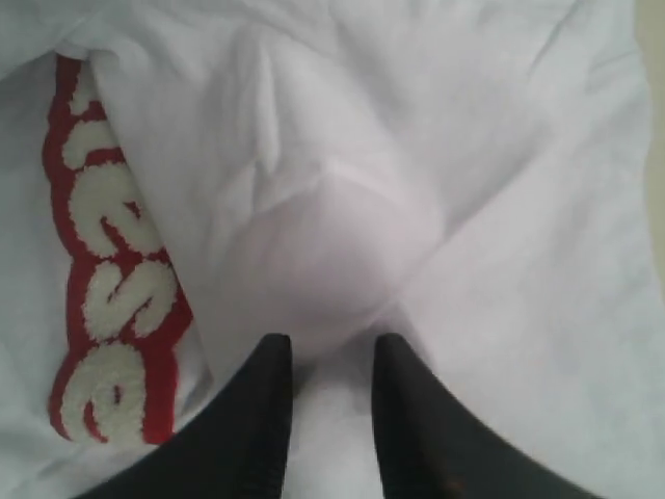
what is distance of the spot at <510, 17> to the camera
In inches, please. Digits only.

6.1

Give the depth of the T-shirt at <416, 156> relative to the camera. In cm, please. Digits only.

16.2

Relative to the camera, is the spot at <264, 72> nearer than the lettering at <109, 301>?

Yes

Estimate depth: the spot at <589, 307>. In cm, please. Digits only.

14.7

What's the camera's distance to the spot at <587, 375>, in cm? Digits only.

14.6

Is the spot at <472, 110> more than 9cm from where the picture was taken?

Yes

